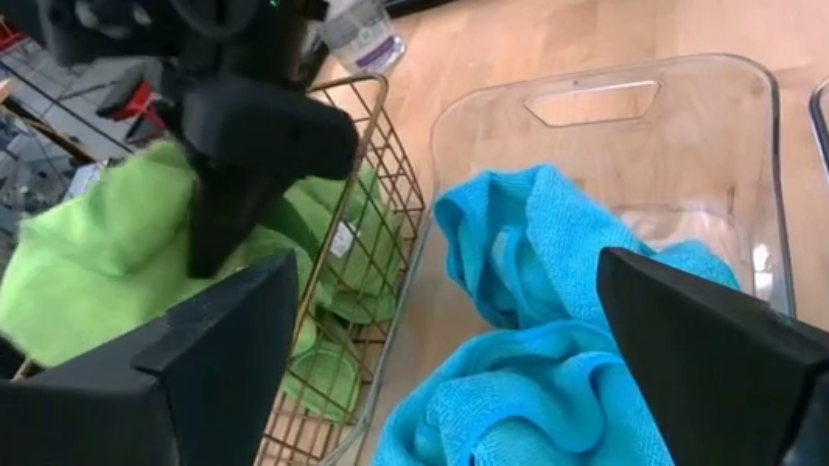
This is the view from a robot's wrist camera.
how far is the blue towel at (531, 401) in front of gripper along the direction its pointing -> Around 6.9 centimetres
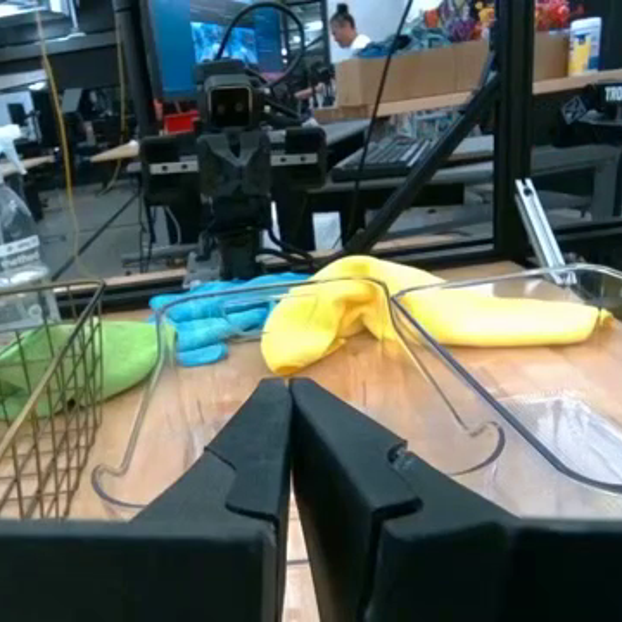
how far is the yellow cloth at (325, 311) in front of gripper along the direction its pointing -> Around 42.0 centimetres
